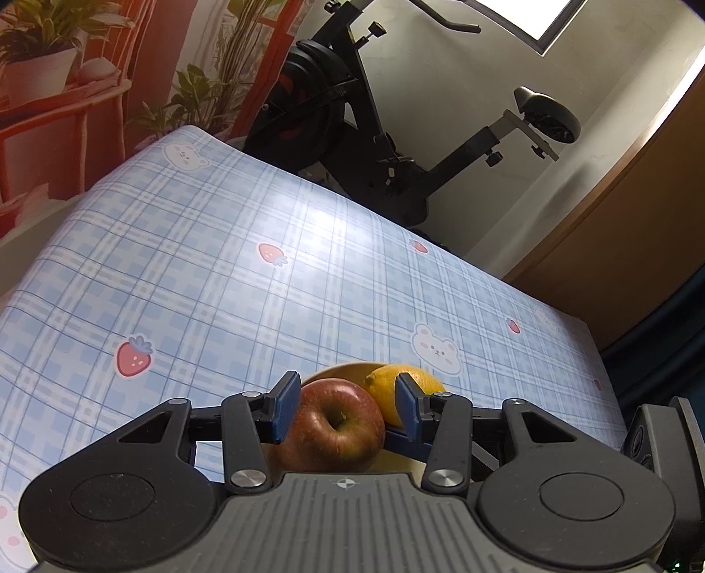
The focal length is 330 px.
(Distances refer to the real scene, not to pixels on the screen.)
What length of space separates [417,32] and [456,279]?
96.6 centimetres

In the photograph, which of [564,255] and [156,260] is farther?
[564,255]

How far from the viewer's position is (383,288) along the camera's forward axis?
335 millimetres

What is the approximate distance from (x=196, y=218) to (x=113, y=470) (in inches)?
10.12

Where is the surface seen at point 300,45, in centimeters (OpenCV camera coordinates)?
(-15.8, -73.8, 81.8)

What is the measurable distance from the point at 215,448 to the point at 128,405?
0.058m

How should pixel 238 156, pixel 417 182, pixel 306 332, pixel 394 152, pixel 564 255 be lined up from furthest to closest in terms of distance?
pixel 417 182, pixel 394 152, pixel 564 255, pixel 238 156, pixel 306 332

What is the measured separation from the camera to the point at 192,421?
8.4 cm

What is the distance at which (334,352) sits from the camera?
0.838ft

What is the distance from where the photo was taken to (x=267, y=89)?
837mm

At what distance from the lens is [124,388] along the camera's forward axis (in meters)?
0.157

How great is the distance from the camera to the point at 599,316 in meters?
0.601

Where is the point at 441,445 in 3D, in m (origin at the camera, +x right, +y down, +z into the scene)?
(0.021, 0.037, 0.071)

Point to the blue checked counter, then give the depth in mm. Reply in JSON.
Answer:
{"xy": [219, 266], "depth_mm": 251}

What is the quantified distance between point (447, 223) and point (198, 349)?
1.170 meters

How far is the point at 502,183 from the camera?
1.068 metres

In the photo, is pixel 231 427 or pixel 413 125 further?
pixel 413 125

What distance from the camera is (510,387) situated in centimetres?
33.6

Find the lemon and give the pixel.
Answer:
(390, 391)
